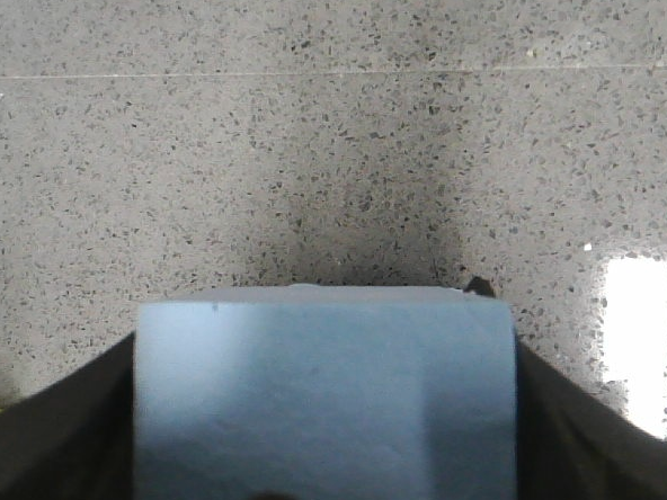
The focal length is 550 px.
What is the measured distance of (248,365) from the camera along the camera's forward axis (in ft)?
0.275

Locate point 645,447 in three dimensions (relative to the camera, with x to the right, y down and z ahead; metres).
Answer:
(0.040, 0.025, 0.072)

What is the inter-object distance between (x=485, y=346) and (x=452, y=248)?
0.127 metres

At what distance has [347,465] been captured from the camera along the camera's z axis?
83mm

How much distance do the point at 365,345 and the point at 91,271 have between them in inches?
8.23

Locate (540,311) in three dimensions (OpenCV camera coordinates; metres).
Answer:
(0.073, 0.022, 0.197)

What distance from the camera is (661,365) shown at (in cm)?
18.4

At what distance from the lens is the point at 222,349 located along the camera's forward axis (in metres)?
0.084

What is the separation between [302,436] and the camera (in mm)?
84

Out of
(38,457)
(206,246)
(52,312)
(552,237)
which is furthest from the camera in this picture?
(52,312)

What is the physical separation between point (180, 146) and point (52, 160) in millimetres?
71

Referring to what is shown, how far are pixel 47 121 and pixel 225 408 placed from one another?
244mm

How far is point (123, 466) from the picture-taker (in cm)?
9.0

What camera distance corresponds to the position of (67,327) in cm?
25.9

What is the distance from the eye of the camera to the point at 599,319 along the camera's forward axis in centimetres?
19.1

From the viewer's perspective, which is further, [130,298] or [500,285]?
[130,298]

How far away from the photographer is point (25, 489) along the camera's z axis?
6.5cm

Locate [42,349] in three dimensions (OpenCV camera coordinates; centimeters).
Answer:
(-13.5, 4.6, 26.2)

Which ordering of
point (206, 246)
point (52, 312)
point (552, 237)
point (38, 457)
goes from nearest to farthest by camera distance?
point (38, 457), point (552, 237), point (206, 246), point (52, 312)

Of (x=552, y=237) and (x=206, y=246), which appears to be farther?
(x=206, y=246)

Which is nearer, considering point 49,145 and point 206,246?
point 206,246

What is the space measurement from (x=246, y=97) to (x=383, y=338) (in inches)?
7.21
